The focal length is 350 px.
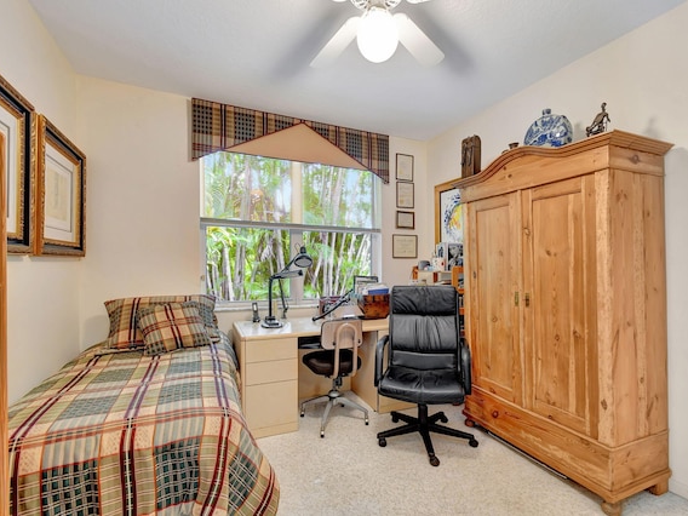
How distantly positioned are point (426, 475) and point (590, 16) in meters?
2.69

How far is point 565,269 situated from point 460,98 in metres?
1.64

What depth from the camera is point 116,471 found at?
122cm

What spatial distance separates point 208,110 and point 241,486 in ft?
8.79

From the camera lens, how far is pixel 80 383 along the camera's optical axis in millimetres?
1754

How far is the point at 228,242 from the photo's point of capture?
316cm

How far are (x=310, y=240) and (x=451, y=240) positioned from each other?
1.37 metres

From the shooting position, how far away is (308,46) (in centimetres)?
217

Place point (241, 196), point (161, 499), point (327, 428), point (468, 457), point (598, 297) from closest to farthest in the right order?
1. point (161, 499)
2. point (598, 297)
3. point (468, 457)
4. point (327, 428)
5. point (241, 196)

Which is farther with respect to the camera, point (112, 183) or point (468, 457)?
point (112, 183)

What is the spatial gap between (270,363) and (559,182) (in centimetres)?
216

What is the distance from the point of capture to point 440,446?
2.31 m

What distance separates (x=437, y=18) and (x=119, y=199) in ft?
8.18

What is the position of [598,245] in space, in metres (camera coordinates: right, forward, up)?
(1.27, 1.70, 0.06)

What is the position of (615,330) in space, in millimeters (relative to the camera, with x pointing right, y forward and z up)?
(1340, 1684, -355)

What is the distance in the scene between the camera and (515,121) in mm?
2730

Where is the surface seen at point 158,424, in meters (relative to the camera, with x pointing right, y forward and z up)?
(-0.67, 1.31, -0.61)

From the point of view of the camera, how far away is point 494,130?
292 cm

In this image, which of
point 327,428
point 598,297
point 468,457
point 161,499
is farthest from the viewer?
point 327,428

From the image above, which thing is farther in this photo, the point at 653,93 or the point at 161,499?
the point at 653,93

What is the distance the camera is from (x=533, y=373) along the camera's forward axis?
2.08 metres

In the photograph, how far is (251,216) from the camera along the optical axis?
321 cm
